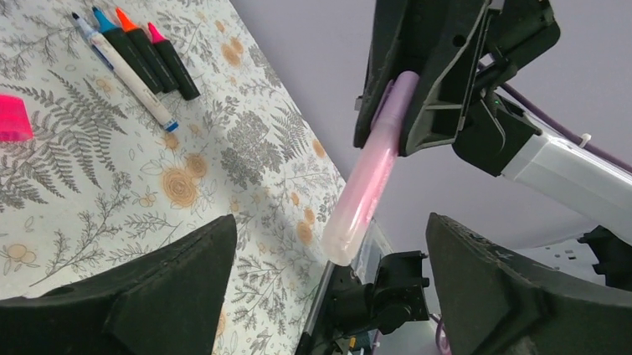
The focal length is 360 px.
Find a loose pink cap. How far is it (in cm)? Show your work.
Pixel: (5, 117)
Edge pixels: (7, 95), (7, 141)
Size in the image = 141 - 95 = 46 px
True size: about 3.4 cm
Distance = focal length * true size / size in the image = 360 * 3.4 / 46 = 26.6 cm
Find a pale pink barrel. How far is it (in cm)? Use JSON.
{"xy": [371, 166], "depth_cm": 16.8}
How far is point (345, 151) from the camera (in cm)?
75.4
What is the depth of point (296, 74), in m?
0.703
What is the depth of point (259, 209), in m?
0.482
